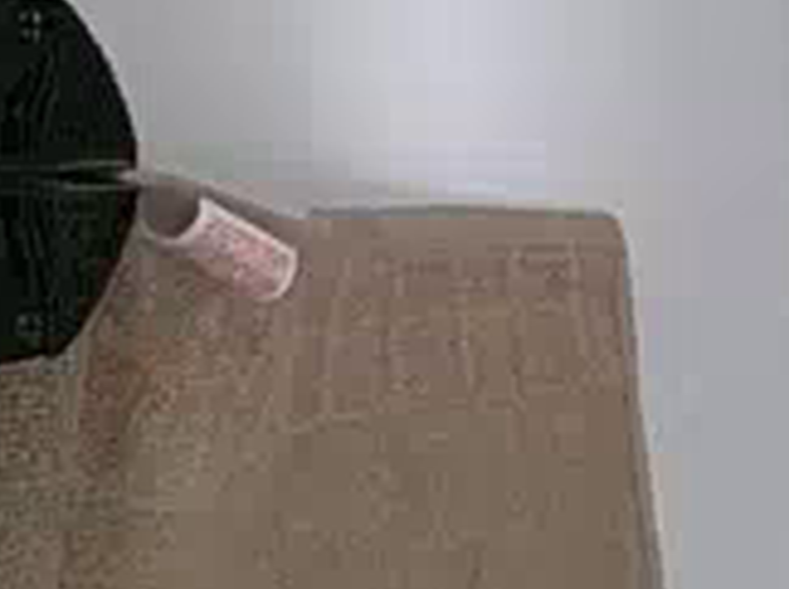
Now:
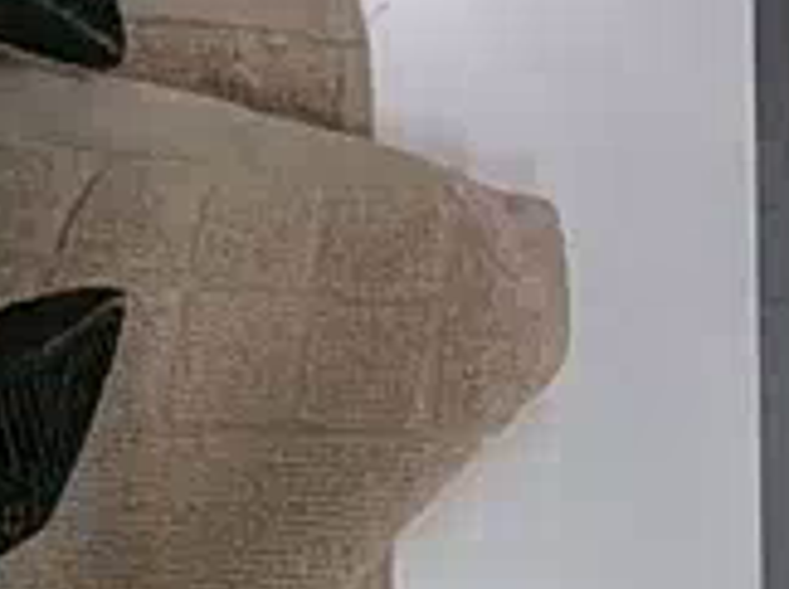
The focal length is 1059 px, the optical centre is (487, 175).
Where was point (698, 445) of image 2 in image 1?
out of view
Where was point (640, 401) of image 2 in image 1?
out of view
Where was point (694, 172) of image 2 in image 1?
out of view
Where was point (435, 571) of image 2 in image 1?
out of view
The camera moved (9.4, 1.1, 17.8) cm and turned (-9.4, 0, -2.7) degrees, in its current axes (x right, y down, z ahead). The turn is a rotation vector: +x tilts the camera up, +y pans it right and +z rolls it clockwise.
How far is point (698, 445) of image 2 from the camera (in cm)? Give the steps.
Same point in image 1: out of view, so can't triangulate
Depth by eye ~ 35.1 cm
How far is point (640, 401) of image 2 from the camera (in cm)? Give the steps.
Same point in image 1: out of view, so can't triangulate
Depth by eye ~ 33.6 cm
